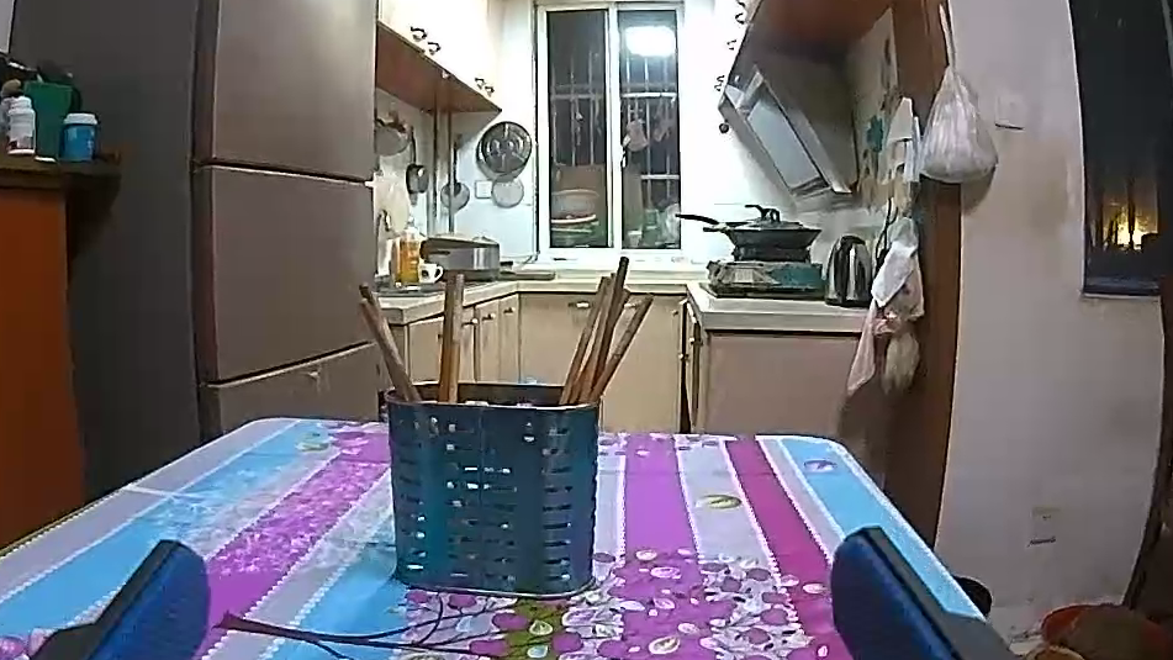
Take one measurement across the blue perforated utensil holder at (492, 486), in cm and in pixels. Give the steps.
True span ≈ 14.1 cm
Edge pixels: (392, 490), (595, 490)
Apparent span = 595 − 392 = 203 px
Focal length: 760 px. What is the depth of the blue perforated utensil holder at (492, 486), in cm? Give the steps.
Depth = focal length × true span ÷ apparent span = 760 × 14.1 ÷ 203 = 52.8 cm
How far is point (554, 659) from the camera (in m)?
0.43
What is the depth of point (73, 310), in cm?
120.5
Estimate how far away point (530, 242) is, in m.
3.87
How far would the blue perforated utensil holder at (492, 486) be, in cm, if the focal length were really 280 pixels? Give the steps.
Depth = focal length × true span ÷ apparent span = 280 × 14.1 ÷ 203 = 19.4 cm
